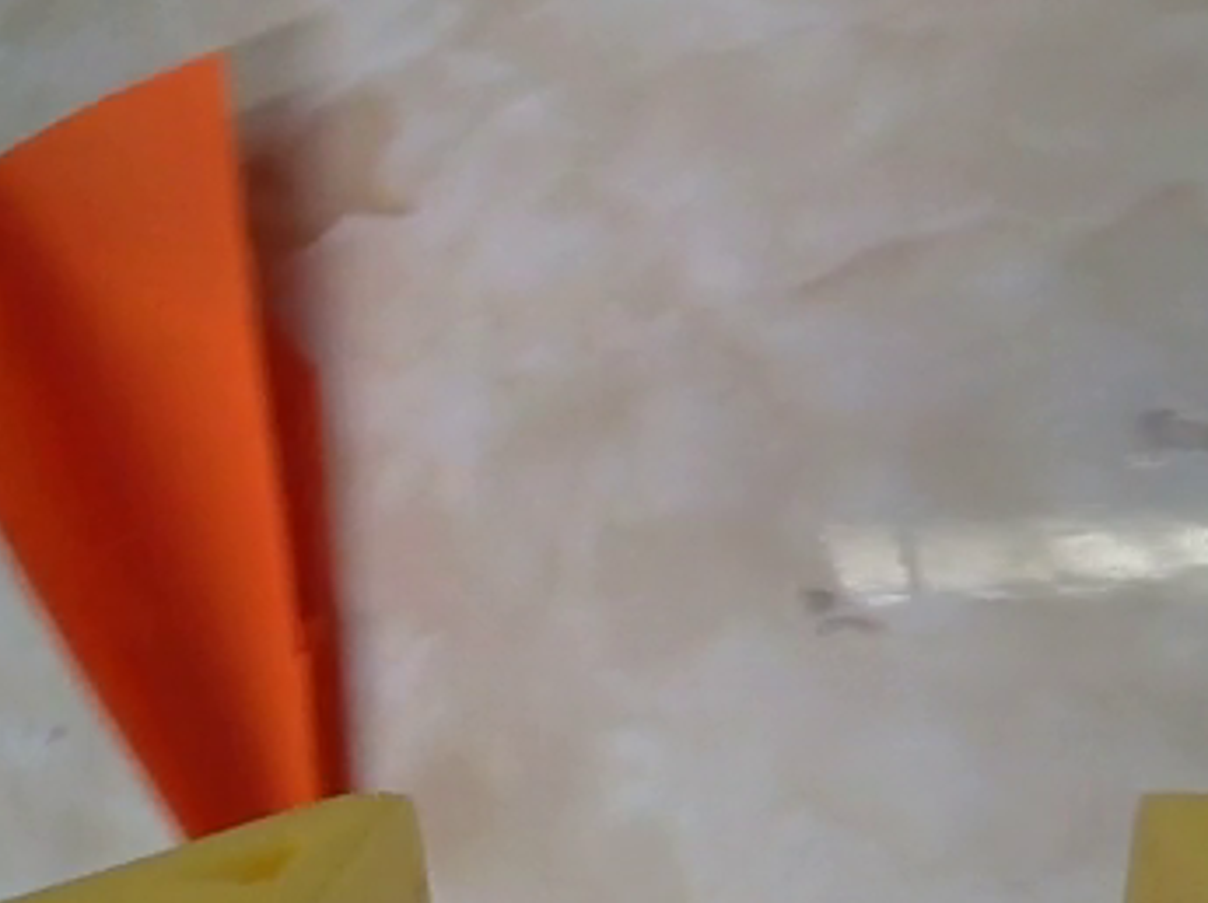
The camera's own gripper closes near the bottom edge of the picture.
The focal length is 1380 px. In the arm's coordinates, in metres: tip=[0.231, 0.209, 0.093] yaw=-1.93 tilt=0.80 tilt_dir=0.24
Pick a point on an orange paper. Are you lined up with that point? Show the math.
Orange paper: at (134, 414)
Where the gripper would land if lowered straight down: (1138, 739)
Gap right in the picture: about -0.168 m
Gap up in the picture: about 0.050 m
Picture right, in the arm's axes = (cos(yaw), sin(yaw)) = (cos(-1.93), sin(-1.93)) = (-0.352, -0.936)
Picture up, in the arm's axes = (-sin(yaw), cos(yaw)) = (0.936, -0.352)
Move = gap right * picture right + gap up * picture up = -0.168 * (-0.352, -0.936) + 0.050 * (0.936, -0.352) = (0.106, 0.140) m
Goal = tip + move = (0.231, 0.209) + (0.106, 0.140) = (0.337, 0.349) m
Length of the move = sqrt(0.106^2 + 0.140^2) = 0.176 m
Lined up (within 0.02 m)? 0.176 >= 0.02, so no
